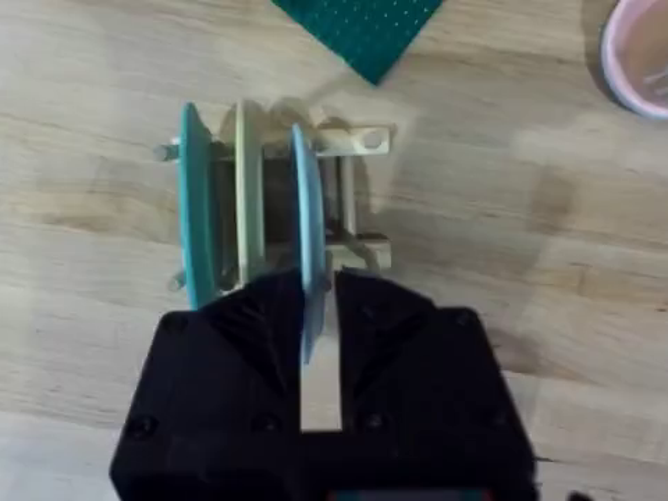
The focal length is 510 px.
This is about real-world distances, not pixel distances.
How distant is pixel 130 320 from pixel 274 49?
19.4 cm

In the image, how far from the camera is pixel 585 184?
0.307 m

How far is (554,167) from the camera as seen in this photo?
306mm

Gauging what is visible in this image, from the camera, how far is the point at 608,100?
11.71 inches

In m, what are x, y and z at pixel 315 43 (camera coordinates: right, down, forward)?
(-0.011, -0.120, 0.294)

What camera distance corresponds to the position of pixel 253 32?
29.3 centimetres

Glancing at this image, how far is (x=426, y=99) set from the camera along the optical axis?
0.981 feet

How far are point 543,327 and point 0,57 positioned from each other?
1.220ft

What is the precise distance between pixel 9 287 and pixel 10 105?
4.60 inches

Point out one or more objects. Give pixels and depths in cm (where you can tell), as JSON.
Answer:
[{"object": "darker teal plate", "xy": [195, 209]}, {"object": "little light-wood dowel dish rack", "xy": [368, 141], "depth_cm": 28.8}, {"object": "small round pale sky-blue plate", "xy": [302, 209]}]

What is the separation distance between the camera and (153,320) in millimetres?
329

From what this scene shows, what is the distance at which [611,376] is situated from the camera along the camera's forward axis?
0.330 metres

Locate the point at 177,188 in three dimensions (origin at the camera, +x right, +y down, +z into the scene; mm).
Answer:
(-98, -39, 315)

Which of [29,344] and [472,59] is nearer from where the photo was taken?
[472,59]

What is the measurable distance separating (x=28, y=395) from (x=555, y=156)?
1.231 feet

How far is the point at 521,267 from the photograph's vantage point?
318mm

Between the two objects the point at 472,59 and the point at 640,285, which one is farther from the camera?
the point at 640,285

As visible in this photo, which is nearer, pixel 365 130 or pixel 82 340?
pixel 365 130
